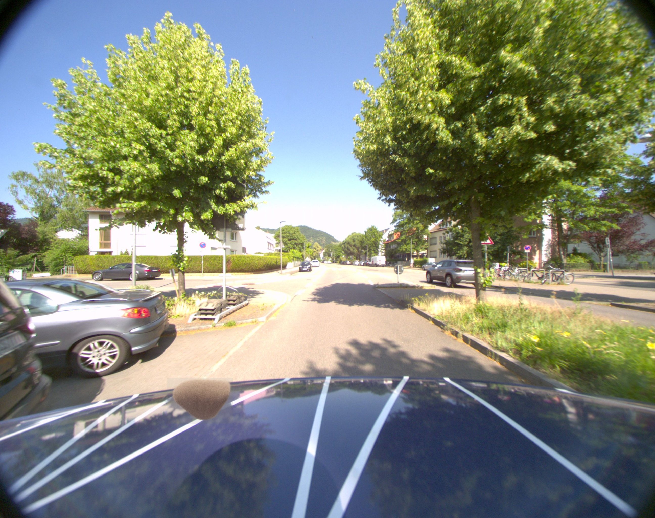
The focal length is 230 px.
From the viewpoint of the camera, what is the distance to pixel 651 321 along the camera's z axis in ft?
21.8

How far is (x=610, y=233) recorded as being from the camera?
27743 millimetres

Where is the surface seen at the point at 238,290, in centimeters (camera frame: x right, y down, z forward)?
(-507, 164, 1288)

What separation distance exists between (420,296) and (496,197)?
5.07 meters

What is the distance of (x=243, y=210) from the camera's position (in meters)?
6.04

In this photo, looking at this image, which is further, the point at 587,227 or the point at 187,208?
the point at 587,227

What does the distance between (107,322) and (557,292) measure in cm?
1725

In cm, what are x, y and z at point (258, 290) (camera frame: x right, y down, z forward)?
(-401, 163, 1314)

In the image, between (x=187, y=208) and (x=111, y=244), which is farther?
(x=111, y=244)

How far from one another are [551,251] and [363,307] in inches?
1567

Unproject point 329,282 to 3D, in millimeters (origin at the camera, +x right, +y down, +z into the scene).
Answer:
(77, 1477, 16521)

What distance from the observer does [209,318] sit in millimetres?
5498

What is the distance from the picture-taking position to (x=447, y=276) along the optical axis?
1263 centimetres

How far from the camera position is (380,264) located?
51.8 m

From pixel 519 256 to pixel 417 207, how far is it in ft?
99.9

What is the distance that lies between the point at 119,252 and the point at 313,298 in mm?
27619

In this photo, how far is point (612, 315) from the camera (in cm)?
740

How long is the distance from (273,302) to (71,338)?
635cm

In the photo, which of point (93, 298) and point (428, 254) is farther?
point (428, 254)

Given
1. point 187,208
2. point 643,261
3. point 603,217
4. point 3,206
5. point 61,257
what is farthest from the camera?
point 643,261

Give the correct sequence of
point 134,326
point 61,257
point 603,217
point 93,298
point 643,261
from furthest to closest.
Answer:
point 643,261 > point 603,217 > point 61,257 > point 93,298 > point 134,326

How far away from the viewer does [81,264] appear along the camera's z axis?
66.2ft

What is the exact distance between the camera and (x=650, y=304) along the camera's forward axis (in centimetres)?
879
